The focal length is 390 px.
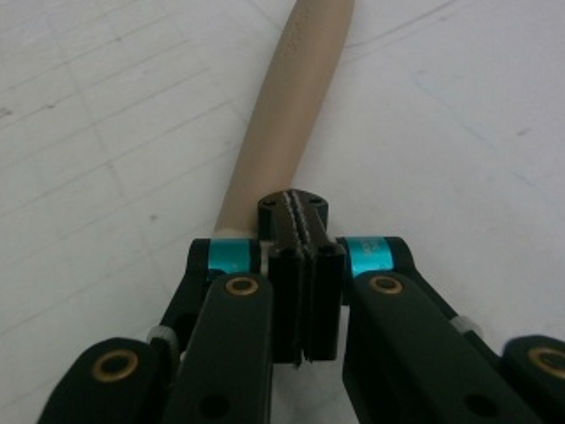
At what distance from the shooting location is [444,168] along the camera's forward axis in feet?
0.388

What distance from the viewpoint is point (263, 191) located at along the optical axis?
3.86 inches

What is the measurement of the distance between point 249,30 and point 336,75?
0.040m

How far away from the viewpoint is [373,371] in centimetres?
6.3

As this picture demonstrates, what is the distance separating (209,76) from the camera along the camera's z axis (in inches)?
5.44

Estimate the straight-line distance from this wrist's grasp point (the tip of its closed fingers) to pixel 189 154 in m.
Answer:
0.040

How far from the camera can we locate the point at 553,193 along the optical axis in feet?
0.373

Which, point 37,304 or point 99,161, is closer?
point 37,304

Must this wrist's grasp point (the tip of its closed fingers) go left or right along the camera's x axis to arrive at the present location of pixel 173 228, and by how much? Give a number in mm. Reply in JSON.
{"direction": "left", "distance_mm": 31}

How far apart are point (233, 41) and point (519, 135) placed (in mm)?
102

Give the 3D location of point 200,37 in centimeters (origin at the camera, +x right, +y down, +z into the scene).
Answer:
(-3.2, -6.8, 14.8)

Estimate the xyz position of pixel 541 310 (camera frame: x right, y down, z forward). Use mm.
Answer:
(63, 24, 100)

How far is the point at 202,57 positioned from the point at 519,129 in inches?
4.31

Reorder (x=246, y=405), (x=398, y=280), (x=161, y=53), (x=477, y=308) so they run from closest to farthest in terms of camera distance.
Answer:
(x=246, y=405) < (x=398, y=280) < (x=477, y=308) < (x=161, y=53)

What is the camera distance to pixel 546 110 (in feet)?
0.412

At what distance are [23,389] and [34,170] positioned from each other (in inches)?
2.71

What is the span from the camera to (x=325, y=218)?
9.4cm

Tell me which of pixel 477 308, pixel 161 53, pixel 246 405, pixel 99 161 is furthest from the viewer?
pixel 161 53

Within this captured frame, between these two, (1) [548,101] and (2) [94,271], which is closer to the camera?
(2) [94,271]

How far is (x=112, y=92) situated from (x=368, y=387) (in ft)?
0.420

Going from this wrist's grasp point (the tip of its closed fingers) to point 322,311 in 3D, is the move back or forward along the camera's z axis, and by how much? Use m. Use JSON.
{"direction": "back", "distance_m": 0.037}

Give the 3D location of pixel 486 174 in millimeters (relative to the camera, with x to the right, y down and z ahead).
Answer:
(59, -11, 117)

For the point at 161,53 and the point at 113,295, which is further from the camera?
the point at 161,53

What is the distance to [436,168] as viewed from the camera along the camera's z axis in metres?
0.118

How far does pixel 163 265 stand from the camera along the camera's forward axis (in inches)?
4.25

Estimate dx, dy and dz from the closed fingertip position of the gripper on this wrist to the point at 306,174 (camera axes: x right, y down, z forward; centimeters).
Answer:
(0.8, -1.7, 0.0)

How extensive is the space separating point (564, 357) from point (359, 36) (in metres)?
0.121
